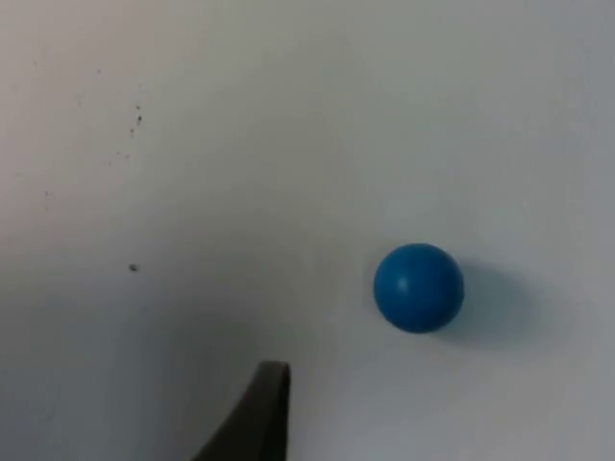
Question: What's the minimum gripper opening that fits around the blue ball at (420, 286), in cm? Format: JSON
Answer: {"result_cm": 4.0}

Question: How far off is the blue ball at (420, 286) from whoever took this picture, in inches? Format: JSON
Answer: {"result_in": 10.3}

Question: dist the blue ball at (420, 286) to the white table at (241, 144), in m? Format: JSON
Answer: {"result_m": 0.123}

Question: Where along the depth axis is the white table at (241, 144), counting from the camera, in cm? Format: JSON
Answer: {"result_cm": 31.2}

